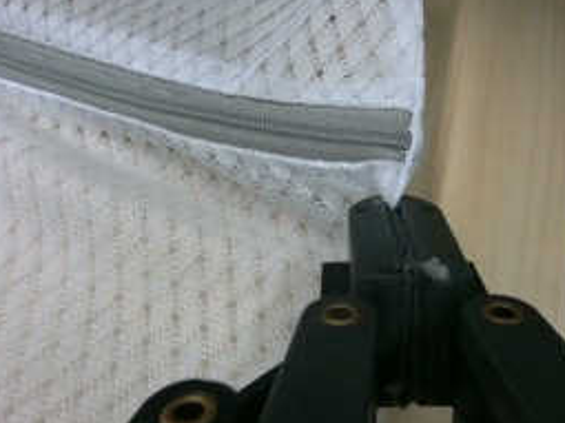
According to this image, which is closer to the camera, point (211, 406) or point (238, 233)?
point (211, 406)

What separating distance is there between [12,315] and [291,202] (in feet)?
0.23

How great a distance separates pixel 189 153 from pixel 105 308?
4.2 centimetres

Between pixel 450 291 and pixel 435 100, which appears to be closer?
pixel 450 291

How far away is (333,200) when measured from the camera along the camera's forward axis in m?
0.11

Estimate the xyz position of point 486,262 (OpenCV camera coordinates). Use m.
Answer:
(0.051, 0.013, 0.116)

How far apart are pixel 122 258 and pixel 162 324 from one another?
0.02m

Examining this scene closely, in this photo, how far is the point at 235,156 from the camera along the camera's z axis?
119 millimetres

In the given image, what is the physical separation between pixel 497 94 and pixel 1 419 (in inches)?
5.98

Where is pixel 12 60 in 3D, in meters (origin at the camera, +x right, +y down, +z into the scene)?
(-0.084, -0.048, 0.163)

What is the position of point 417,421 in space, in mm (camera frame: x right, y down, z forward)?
(24, 38, 84)

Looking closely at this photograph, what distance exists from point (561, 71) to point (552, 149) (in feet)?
0.11

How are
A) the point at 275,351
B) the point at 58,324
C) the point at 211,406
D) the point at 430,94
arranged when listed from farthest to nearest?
1. the point at 430,94
2. the point at 58,324
3. the point at 275,351
4. the point at 211,406

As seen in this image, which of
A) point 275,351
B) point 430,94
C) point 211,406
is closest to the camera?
point 211,406

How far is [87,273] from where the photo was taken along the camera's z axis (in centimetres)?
12.6

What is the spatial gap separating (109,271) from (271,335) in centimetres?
4.9

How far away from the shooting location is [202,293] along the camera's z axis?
10.1cm

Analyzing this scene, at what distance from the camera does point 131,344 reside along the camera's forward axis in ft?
0.38

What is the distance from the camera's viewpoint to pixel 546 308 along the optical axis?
0.11 m

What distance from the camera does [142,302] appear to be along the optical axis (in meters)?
0.12

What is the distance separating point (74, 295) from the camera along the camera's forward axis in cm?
12.4

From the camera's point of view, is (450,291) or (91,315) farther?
(91,315)

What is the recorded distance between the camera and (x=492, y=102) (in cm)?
13.9
